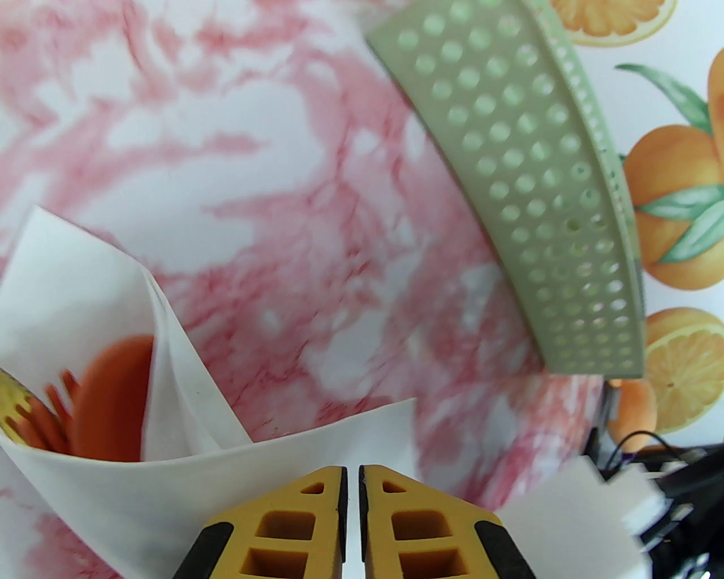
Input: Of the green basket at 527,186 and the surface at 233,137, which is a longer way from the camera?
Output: The green basket at 527,186
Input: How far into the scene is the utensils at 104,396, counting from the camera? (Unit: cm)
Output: 7.0 cm
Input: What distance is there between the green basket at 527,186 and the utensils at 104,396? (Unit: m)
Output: 0.190 m
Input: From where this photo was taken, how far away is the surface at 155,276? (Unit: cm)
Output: 8.7 cm
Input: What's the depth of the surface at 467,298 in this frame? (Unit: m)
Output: 0.189 m
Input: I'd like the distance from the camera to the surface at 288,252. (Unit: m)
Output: 0.117 m
